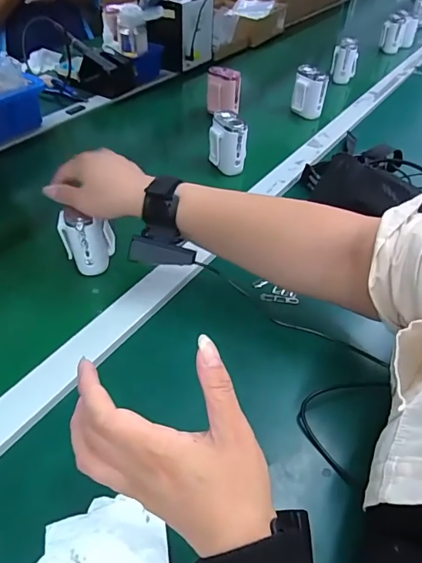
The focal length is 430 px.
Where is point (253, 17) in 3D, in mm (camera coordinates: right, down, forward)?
(114, -723, 1182)

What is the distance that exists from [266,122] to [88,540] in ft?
2.711

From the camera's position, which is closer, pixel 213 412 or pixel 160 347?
pixel 213 412

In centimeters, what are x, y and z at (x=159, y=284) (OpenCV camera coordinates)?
(-6.2, 0.4, 49.8)

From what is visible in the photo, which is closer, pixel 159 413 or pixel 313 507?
pixel 313 507

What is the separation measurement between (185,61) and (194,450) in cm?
99.6

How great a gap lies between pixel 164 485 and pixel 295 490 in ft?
0.492

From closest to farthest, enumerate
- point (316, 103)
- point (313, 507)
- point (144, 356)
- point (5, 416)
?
point (313, 507) → point (5, 416) → point (144, 356) → point (316, 103)

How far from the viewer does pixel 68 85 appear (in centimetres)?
90.8

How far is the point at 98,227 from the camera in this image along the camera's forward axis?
18.73 inches

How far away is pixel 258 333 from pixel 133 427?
0.236m

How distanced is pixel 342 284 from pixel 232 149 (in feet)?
1.151

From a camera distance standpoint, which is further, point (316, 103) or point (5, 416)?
point (316, 103)

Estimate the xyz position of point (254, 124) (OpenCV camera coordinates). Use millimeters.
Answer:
(91, -336, 926)

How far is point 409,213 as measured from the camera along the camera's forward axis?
0.358 metres

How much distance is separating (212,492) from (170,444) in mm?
34

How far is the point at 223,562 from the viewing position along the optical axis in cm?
23.4

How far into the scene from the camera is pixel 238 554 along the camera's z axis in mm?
234

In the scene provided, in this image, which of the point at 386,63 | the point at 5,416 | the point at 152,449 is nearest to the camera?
the point at 152,449

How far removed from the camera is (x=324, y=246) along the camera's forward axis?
0.404 metres

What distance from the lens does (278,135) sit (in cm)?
92.8

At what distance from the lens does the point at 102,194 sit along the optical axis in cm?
43.3

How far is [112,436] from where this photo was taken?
0.795 ft
